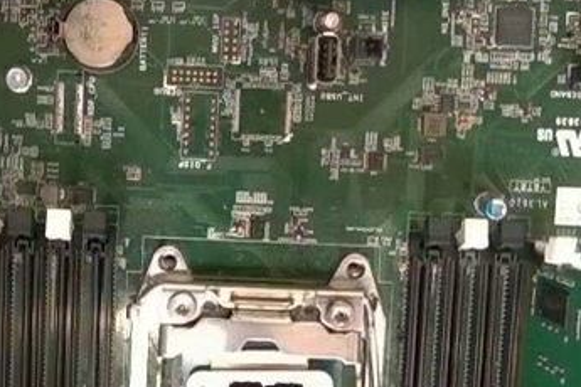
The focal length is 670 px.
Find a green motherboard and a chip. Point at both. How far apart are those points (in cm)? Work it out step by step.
Green motherboard: at (270, 110), depth ≈ 19.8 cm
Chip: at (512, 34), depth ≈ 19.8 cm
Difference across the image ≈ 7.6 cm
Depth difference = 19.8 - 19.8 = 0.0 cm
Straight-line distance = sqrt(difference across the image^2 + depth difference^2) = sqrt(7.6^2 + 0.0^2) = 7.6 cm
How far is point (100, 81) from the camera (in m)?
0.20
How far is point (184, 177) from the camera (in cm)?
19.9
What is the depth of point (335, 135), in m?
0.20
